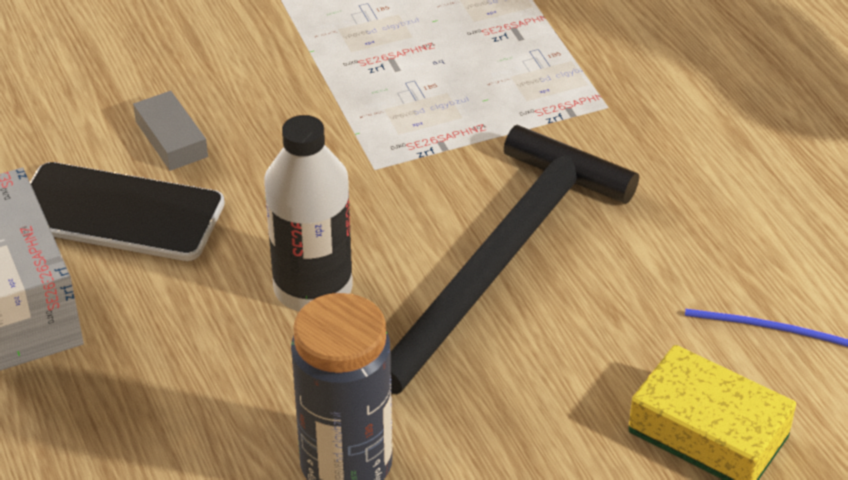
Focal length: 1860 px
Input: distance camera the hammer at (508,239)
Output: 4.7 ft
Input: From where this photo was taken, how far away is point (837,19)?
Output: 5.4 ft
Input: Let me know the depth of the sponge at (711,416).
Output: 4.2 ft
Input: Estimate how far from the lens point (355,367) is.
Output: 3.9 ft
